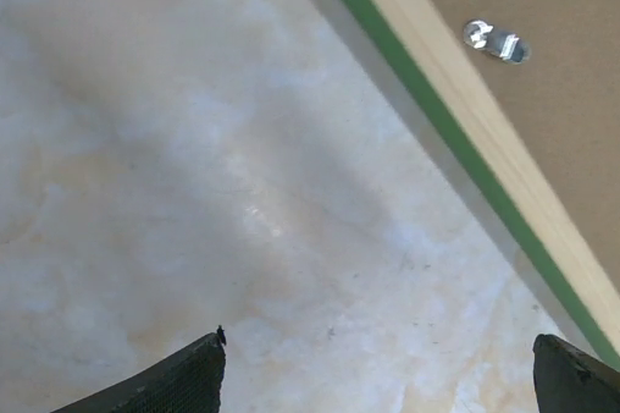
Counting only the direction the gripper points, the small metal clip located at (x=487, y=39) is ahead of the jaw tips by 3.7 inches.
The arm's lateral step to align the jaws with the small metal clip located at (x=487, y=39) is 1.4 inches to the right.
